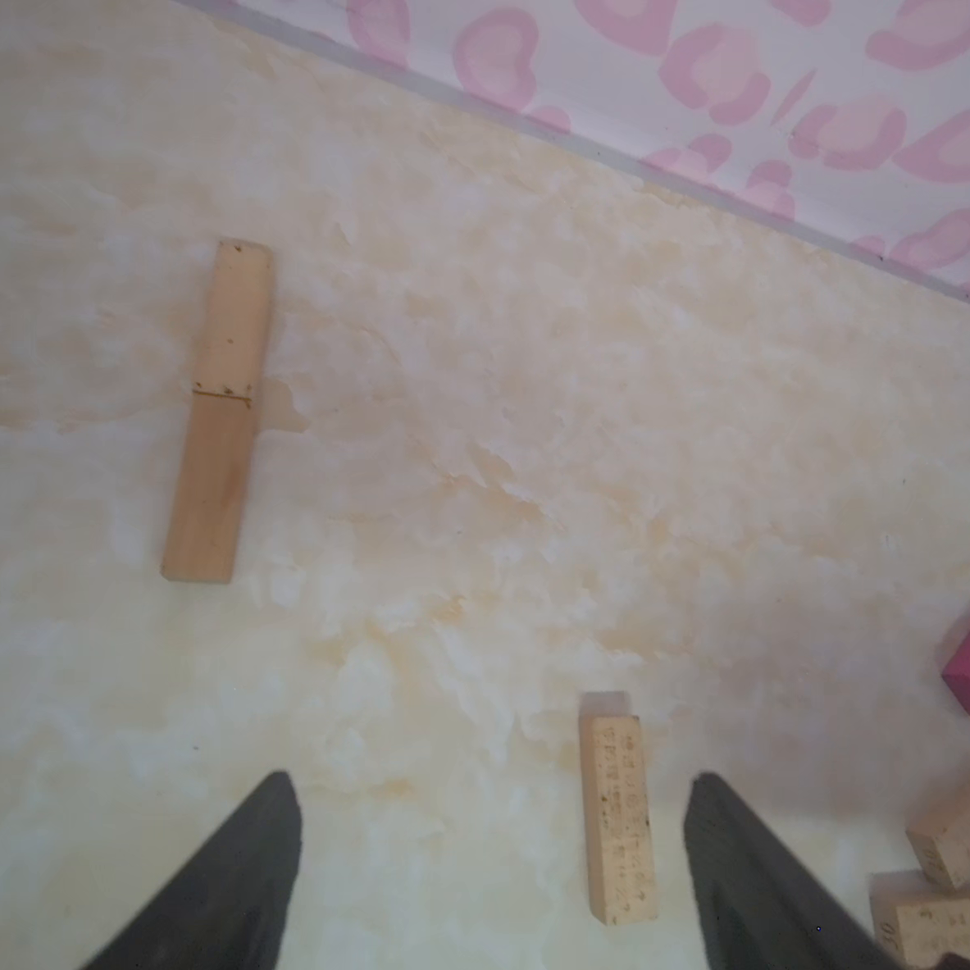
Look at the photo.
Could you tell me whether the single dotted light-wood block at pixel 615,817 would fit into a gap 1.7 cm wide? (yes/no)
no
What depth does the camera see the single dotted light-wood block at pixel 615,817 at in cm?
It's roughly 24.2 cm from the lens.
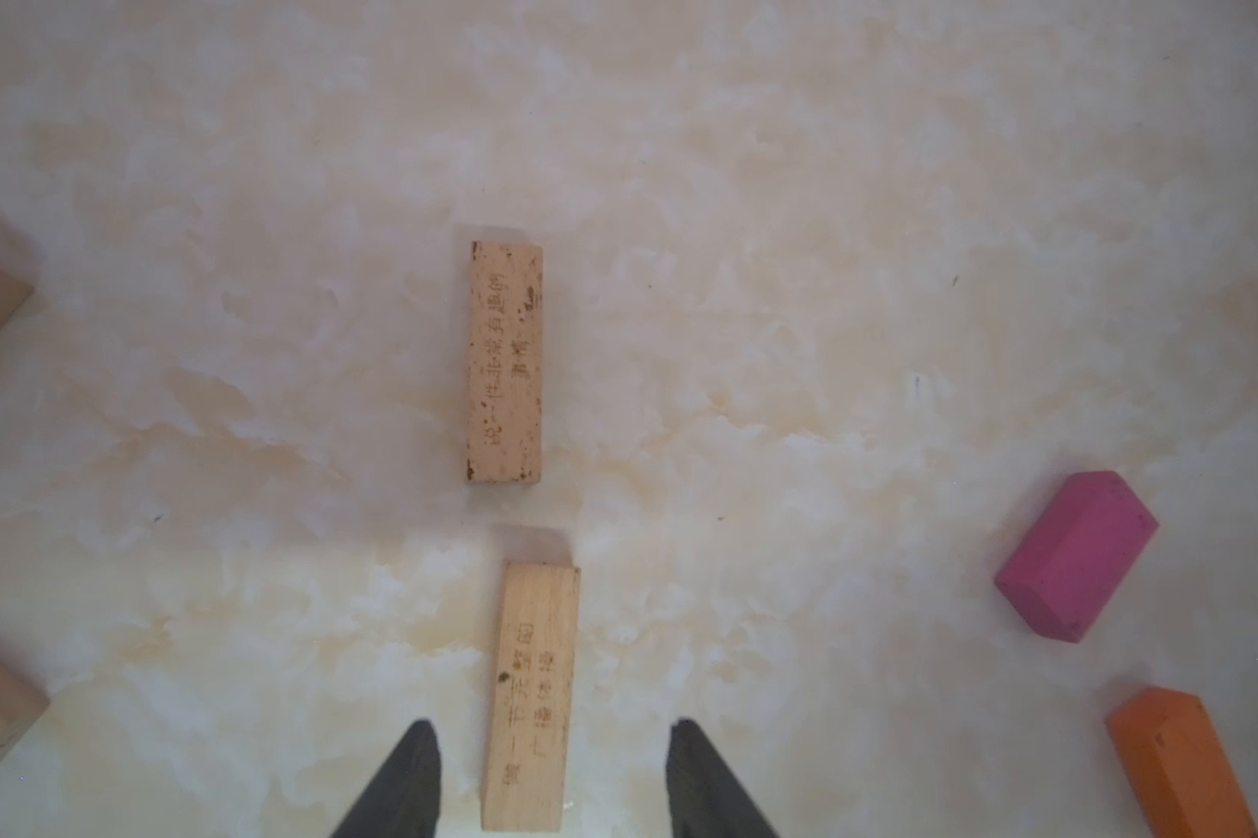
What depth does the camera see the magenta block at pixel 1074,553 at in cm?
It's roughly 19.2 cm from the lens.
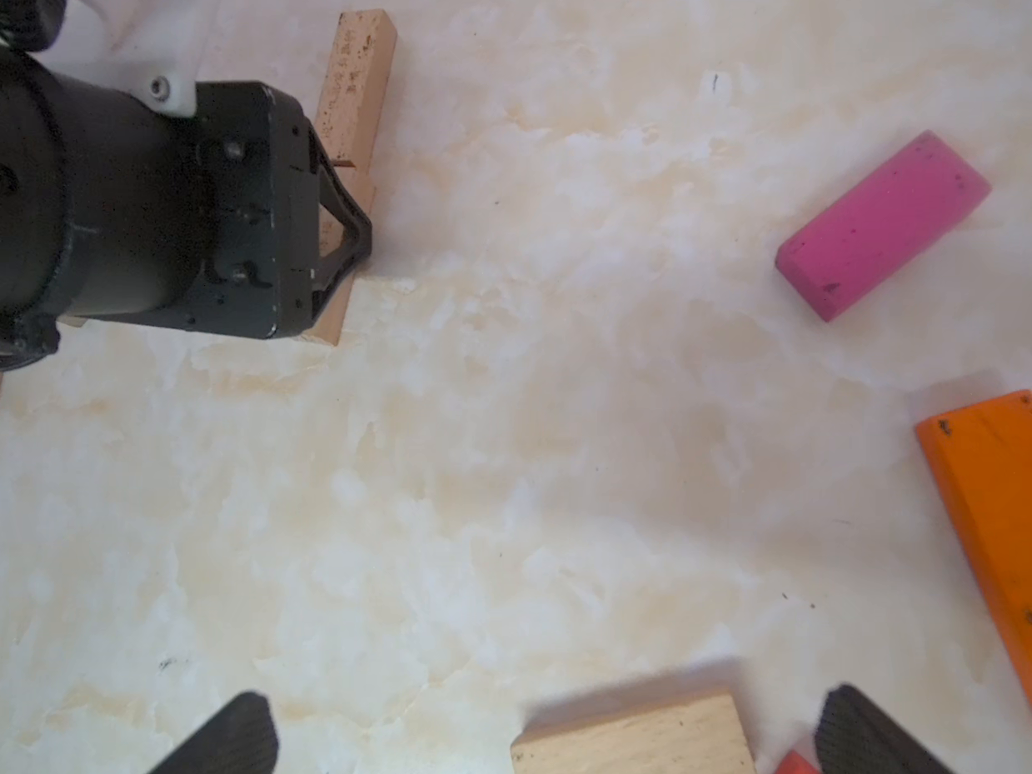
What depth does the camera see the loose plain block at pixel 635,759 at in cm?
It's roughly 18.0 cm from the lens.
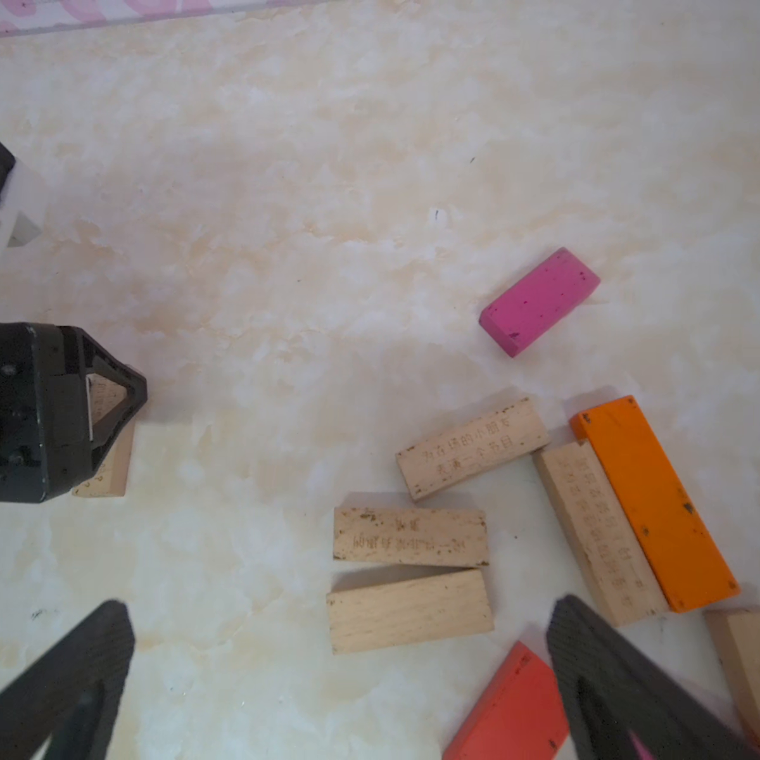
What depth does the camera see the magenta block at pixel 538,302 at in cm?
It's roughly 23.8 cm from the lens.
